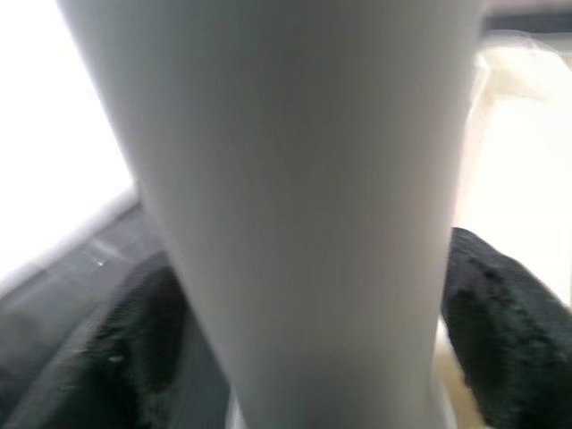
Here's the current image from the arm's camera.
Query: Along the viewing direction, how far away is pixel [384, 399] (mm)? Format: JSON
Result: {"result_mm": 69}
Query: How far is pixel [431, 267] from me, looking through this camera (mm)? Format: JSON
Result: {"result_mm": 63}
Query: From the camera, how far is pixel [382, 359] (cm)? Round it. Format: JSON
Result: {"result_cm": 6}
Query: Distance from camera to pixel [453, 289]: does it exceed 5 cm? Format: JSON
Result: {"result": true}
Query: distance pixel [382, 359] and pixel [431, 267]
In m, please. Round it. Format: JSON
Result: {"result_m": 0.02}
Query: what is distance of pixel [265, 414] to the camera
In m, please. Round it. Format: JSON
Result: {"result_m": 0.07}
